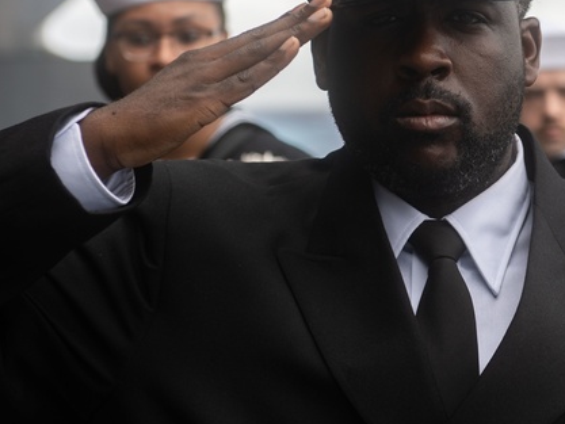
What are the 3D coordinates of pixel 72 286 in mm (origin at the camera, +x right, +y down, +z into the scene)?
(-288, 102, 1871)

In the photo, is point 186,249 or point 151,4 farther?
point 151,4

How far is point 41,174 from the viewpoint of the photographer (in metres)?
1.69

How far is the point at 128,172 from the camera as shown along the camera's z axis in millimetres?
1777

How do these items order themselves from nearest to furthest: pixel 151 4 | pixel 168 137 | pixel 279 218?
1. pixel 168 137
2. pixel 279 218
3. pixel 151 4

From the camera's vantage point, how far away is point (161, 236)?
1.96 m

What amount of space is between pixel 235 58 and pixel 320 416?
0.51 meters

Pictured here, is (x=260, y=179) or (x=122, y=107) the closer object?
(x=122, y=107)

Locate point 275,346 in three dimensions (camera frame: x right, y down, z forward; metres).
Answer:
(-0.01, 0.19, 1.90)

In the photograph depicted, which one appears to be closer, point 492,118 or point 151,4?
point 492,118

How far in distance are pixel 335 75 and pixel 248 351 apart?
0.42m

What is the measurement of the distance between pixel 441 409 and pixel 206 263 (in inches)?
16.1

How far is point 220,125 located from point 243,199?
190 centimetres

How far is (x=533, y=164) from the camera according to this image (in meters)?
2.10

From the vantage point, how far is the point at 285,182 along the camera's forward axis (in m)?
2.12

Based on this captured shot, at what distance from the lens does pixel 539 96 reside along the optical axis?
20.0ft

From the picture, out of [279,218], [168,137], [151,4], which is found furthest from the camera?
[151,4]

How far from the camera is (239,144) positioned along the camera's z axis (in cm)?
380

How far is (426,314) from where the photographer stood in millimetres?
1894

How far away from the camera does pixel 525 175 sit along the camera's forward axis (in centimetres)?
211

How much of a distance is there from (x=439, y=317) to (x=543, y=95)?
4.40m

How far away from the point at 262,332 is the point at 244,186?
275mm

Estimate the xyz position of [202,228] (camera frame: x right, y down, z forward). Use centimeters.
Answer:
(-12, 2, 198)
